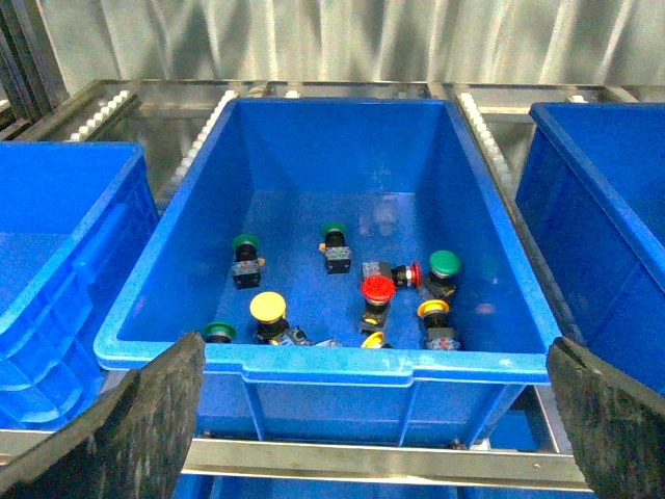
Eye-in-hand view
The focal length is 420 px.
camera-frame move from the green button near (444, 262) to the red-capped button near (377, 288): 3 in left, 1 in down and 1 in back
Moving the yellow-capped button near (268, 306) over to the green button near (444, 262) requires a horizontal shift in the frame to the right.
